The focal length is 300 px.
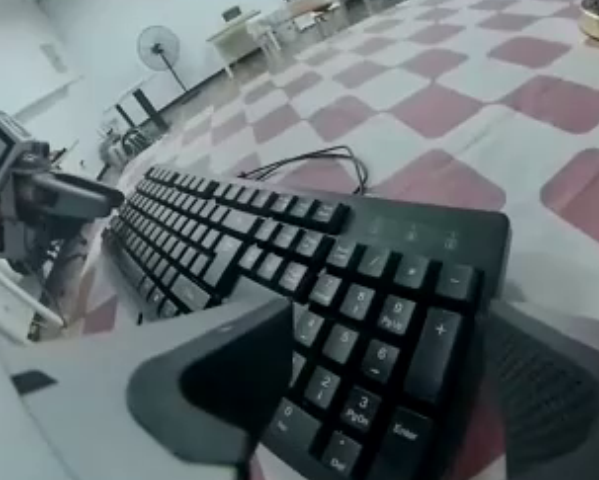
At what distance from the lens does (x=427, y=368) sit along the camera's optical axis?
0.345 feet

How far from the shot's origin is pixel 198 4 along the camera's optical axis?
179.48 inches

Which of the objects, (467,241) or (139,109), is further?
(139,109)

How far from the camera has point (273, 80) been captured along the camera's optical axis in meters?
0.535

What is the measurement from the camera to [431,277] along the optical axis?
0.120 m

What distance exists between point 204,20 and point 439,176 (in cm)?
631.9

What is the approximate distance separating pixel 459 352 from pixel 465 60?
31.8cm

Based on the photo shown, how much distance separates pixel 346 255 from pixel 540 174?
0.135 m

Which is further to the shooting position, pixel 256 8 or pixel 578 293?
pixel 256 8

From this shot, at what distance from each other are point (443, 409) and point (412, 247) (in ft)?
0.230

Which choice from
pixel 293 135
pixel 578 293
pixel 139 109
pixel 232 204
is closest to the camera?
pixel 578 293

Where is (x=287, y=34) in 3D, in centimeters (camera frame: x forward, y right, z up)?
(485.3, -42.4, 375.1)

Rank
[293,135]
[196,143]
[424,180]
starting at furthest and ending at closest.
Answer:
[196,143] > [293,135] > [424,180]

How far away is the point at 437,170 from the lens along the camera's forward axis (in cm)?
19.8

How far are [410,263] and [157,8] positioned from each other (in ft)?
21.507

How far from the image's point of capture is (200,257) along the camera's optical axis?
22.4 centimetres

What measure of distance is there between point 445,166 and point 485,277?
11.6 cm

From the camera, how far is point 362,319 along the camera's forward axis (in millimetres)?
128

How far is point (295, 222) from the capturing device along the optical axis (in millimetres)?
190

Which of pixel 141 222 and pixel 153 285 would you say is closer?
pixel 153 285

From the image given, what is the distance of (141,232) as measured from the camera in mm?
313

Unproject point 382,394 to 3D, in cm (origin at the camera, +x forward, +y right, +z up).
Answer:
(11.4, 2.9, -6.1)

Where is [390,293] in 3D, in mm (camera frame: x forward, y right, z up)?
(132, 39, -25)
